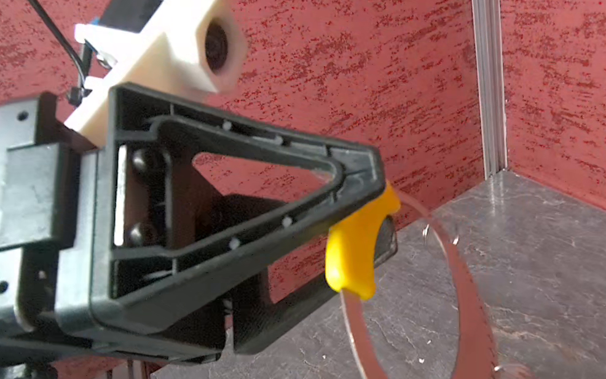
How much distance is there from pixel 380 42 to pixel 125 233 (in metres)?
0.63

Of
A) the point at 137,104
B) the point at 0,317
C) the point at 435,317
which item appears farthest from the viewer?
the point at 435,317

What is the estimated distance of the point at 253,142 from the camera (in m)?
0.13

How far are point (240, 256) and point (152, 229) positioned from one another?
25 millimetres

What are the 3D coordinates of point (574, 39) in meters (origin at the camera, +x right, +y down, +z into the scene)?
(0.405, -0.211, 0.574)

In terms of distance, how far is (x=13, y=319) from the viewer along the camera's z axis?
0.378ft

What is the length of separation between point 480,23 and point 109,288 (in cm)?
76.1

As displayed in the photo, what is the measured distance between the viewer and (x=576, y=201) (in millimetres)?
630

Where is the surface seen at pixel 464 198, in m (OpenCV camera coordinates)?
(0.309, 0.015, 0.745)

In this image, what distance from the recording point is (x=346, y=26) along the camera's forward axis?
65.4 cm

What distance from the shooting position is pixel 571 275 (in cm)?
50.3

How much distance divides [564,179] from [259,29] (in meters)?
0.55

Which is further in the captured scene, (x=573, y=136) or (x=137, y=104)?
(x=573, y=136)

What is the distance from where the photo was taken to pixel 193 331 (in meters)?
0.15

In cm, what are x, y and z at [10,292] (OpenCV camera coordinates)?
(-6.8, 2.5, 11.7)

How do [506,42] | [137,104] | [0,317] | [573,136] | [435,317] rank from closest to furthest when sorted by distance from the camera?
[0,317] < [137,104] < [435,317] < [573,136] < [506,42]

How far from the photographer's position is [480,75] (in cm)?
75.3

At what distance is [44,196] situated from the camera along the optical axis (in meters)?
0.13

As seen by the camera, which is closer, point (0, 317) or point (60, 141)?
point (0, 317)

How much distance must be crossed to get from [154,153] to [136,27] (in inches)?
2.95

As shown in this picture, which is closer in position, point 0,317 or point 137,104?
point 0,317

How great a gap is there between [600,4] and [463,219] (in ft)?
1.17

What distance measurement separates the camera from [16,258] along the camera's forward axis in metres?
0.12
